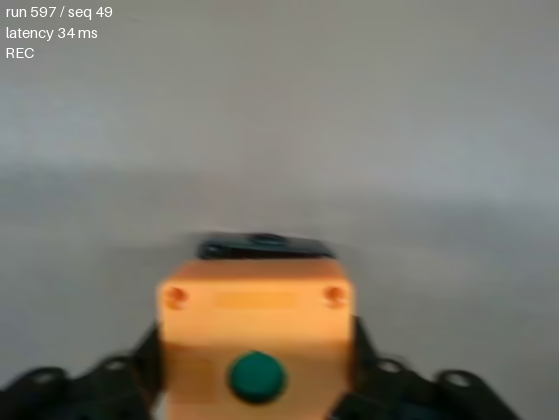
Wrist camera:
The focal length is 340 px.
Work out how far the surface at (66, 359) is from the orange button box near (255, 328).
14.5 cm
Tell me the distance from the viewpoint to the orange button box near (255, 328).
12.2 cm
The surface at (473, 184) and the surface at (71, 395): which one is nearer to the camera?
The surface at (71, 395)
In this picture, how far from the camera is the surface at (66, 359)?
19.7 cm
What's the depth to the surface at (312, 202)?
19.7 cm
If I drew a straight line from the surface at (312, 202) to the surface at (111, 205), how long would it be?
11.4 cm
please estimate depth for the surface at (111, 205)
19.1 cm
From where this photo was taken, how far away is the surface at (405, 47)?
19.2 cm
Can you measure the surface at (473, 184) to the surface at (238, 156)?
14.0 cm
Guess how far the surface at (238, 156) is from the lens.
19.2 cm
